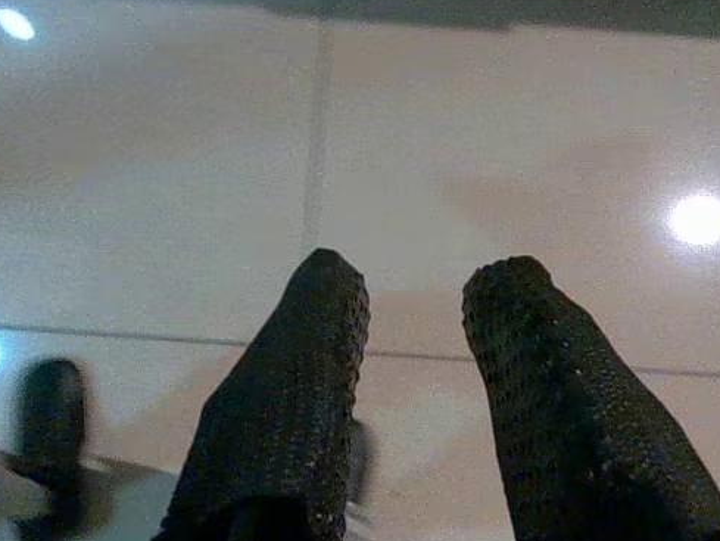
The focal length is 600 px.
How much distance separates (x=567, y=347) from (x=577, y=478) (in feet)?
0.05

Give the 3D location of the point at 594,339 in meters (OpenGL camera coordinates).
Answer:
(0.030, -0.009, -0.076)

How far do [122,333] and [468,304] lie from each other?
63.4 cm

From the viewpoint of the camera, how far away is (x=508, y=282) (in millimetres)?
96

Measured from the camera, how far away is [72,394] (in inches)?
25.62

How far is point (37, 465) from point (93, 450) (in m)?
0.07

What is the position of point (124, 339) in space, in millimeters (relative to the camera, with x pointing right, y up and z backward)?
(-261, -76, -671)

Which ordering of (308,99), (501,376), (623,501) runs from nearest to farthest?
(623,501)
(501,376)
(308,99)

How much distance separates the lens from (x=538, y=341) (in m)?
0.08

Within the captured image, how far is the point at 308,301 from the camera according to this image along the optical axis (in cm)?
8.2

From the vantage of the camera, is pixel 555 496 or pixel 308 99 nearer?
pixel 555 496

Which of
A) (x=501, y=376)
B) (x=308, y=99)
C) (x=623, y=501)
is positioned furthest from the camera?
(x=308, y=99)

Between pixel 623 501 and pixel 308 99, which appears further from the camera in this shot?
pixel 308 99

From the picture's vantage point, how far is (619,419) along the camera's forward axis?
2.50 inches

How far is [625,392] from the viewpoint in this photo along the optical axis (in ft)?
0.22

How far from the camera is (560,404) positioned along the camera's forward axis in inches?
2.70

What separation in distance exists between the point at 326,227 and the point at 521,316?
1.958ft

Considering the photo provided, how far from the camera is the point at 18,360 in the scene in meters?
0.67

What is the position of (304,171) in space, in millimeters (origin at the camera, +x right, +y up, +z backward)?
(-64, 113, -676)

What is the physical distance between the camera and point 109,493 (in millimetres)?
665

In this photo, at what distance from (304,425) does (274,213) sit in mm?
623

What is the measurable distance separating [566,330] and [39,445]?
0.68 meters
